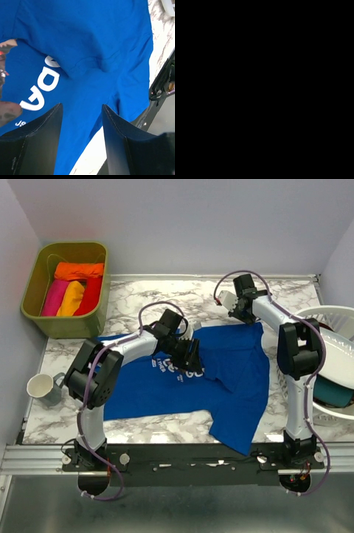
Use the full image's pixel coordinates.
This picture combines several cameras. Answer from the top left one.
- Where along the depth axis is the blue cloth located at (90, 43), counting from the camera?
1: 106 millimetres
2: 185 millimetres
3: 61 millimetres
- 2: 185 millimetres
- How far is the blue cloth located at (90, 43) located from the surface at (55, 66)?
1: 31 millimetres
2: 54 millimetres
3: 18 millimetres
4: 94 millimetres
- 2: 54 millimetres
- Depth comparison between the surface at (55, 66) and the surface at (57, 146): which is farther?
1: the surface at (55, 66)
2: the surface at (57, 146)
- 1: the surface at (55, 66)
